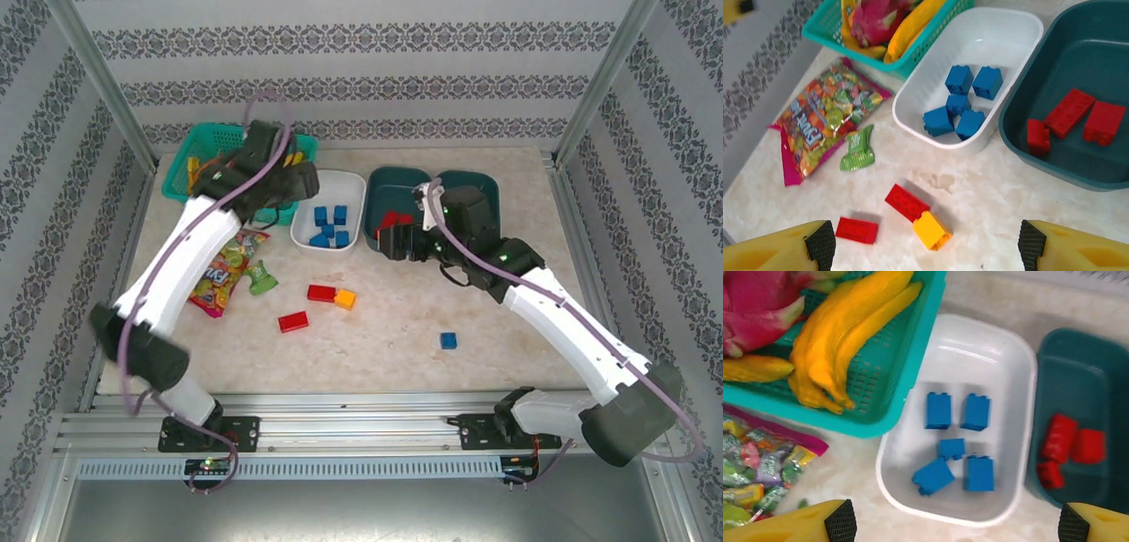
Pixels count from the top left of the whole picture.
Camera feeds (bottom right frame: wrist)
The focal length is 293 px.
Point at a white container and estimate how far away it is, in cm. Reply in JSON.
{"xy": [1016, 355], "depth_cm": 39.9}
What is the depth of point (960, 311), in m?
0.455
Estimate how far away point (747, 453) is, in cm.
30.4
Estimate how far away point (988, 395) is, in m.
0.420
